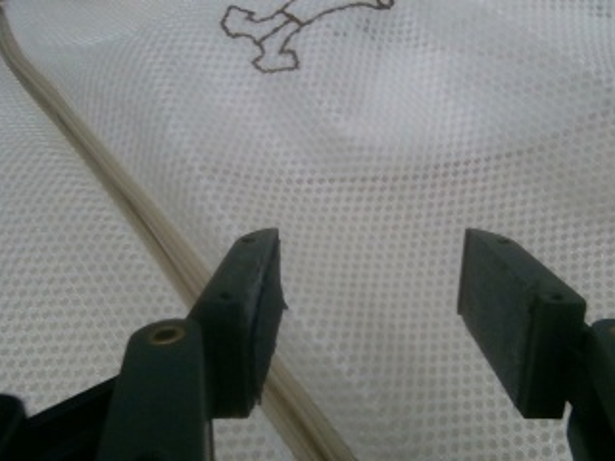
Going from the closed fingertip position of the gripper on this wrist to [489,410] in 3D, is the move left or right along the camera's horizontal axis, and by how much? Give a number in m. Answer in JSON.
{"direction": "right", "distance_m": 0.047}

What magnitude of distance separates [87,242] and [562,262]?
0.661ft

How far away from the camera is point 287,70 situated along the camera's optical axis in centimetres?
22.3

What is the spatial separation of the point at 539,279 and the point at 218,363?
5.9 cm

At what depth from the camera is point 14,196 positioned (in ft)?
0.676

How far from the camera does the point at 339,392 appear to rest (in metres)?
0.149

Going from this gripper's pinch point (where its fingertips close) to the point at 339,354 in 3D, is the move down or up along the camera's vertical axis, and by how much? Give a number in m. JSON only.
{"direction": "down", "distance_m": 0.040}

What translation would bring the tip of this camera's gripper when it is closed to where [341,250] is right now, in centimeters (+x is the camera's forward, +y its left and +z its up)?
(6.4, 0.1, -0.2)

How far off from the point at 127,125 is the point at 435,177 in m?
0.155

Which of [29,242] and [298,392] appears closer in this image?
[298,392]

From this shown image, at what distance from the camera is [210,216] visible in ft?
0.615

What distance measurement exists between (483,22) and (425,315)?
0.547ft

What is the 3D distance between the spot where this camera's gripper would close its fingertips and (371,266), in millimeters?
62

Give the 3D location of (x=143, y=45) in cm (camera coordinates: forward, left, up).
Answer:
(23.5, 9.1, 10.3)

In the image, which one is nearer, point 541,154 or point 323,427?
point 323,427

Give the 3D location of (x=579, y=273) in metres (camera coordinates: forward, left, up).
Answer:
(0.160, -0.108, -0.017)

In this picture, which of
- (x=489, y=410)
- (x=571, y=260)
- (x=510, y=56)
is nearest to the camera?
(x=489, y=410)

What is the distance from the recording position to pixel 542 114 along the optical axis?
0.194 meters

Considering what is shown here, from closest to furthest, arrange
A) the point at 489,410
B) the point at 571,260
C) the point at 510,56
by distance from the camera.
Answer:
the point at 489,410 → the point at 571,260 → the point at 510,56

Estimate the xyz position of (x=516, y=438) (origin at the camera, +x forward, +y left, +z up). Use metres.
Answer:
(0.134, -0.069, -0.069)

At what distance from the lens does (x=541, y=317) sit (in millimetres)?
68

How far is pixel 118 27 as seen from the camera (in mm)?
255

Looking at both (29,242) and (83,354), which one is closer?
(83,354)

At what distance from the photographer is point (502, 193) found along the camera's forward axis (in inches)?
7.20

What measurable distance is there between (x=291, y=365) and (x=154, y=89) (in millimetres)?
158

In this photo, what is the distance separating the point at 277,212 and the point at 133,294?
6.8 cm

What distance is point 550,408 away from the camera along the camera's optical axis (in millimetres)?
71
